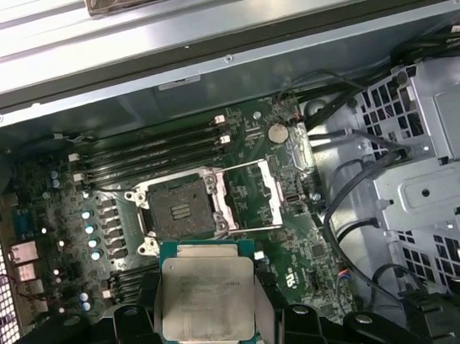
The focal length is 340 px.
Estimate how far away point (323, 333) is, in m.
0.107
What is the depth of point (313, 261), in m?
0.328
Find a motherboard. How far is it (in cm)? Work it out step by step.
Pixel: (221, 173)
Edge pixels: (17, 269), (323, 205)
Size in pixels = √((323 − 17)² + (269 − 205)²) = 313 px
Actual size ≈ 29.6 cm
Depth = focal length × actual size ÷ size in pixels = 340 × 29.6 ÷ 313 = 32.2 cm
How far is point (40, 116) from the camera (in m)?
0.193
